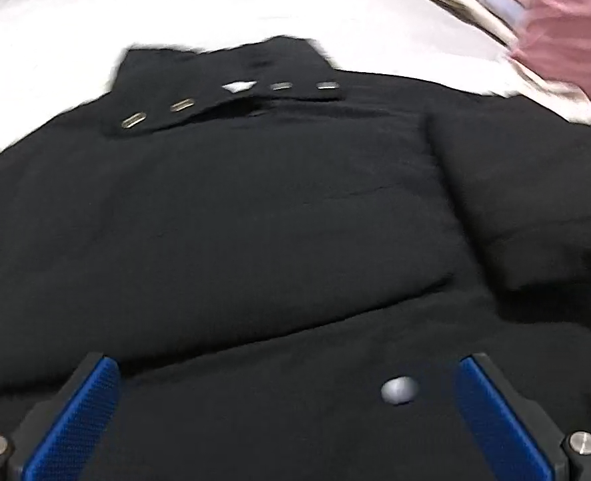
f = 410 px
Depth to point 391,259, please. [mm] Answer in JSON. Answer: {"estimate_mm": 250}
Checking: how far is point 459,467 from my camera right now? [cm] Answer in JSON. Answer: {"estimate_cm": 16.4}
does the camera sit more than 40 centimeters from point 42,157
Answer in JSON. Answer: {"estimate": false}
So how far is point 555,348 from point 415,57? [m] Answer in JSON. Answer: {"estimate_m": 0.525}
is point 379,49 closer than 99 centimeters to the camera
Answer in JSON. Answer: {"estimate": true}
